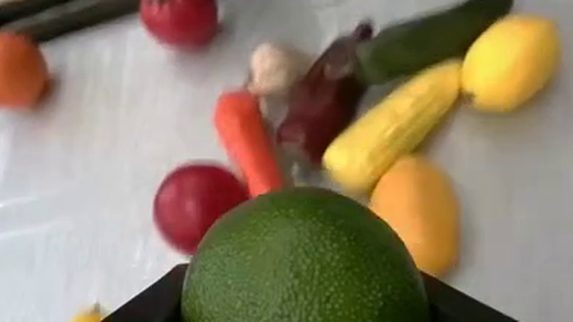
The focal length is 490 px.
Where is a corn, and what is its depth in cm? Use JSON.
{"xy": [400, 122], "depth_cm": 32.0}
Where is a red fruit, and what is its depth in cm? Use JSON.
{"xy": [201, 192], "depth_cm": 33.0}
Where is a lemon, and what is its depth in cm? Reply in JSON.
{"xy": [511, 61], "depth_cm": 29.8}
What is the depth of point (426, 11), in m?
0.390
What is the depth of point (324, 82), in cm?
35.7
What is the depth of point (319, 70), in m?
0.366
